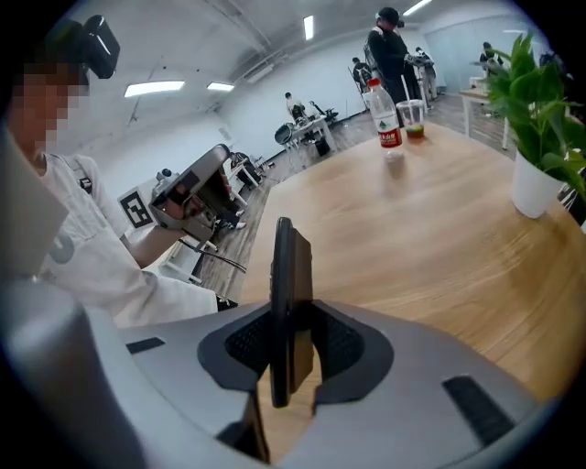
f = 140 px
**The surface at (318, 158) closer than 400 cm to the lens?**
yep

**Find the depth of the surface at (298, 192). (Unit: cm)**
Somewhere near 50.8 cm.

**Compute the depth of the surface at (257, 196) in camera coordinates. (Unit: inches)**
Roughly 133.7 in.

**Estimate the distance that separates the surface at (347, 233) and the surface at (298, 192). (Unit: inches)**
About 11.4 in.

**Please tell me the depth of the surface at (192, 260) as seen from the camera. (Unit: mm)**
About 2631 mm.

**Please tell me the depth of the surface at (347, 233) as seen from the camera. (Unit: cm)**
About 28.1 cm.

